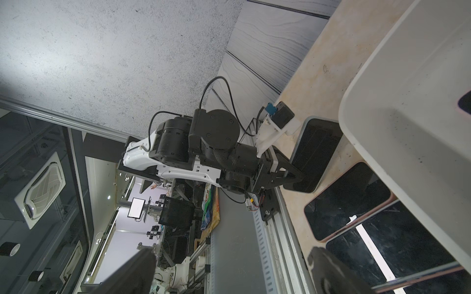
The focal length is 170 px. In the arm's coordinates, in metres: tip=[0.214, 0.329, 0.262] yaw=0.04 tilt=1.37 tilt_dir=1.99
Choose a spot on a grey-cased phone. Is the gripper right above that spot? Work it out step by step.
Grey-cased phone: at (315, 153)
Spot straight below the gripper: (428, 275)
Gap right in the image ≈ -0.043 m
Gap up in the image ≈ 0.175 m
Image right, in the arm's axes = (cos(yaw), sin(yaw)) = (cos(0.04), sin(0.04)) = (0.999, 0.040)
Image up, in the arm's axes = (-sin(yaw), cos(yaw)) = (-0.040, 0.999)
Move = gap right * image right + gap up * image up = -0.043 * (0.999, 0.040) + 0.175 * (-0.040, 0.999) = (-0.050, 0.173) m
Target = tip + move = (0.214, 0.329) + (-0.050, 0.173) = (0.164, 0.502) m
Length of the move = sqrt((-0.050)^2 + 0.173^2) = 0.180 m
Lined up (within 0.02 m)? 0.180 >= 0.02, so no
